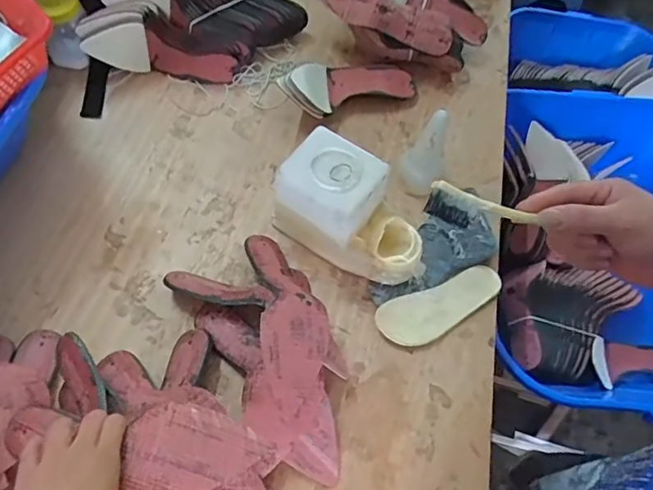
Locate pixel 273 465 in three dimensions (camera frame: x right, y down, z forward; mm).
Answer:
(-59, 243, 600)

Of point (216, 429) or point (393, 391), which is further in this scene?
point (393, 391)

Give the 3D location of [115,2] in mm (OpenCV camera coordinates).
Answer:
(-329, -377, 841)

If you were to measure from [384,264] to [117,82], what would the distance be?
20.88 inches

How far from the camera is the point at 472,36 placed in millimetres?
936

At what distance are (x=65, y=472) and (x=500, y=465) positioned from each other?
1.120 m

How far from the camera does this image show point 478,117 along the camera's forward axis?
92.1 centimetres

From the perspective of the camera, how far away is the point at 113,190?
30.89 inches

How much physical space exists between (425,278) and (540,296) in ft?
0.995

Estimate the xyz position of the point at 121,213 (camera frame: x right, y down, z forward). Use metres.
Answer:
(-0.293, -0.045, 0.770)

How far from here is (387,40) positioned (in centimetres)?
87.3

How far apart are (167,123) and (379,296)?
427mm

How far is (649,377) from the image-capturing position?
98.4 centimetres

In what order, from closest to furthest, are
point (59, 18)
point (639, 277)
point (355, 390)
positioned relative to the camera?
point (639, 277), point (355, 390), point (59, 18)

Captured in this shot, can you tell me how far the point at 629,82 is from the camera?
1648mm

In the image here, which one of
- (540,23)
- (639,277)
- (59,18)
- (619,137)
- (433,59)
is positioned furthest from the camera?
(540,23)

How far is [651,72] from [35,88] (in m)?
1.664

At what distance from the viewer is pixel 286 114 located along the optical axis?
86.8 centimetres

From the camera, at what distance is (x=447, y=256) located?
76.7 centimetres

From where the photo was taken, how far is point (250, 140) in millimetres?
853

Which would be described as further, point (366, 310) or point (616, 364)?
point (616, 364)

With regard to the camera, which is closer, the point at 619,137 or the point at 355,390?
the point at 355,390

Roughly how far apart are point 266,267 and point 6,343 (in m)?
0.334
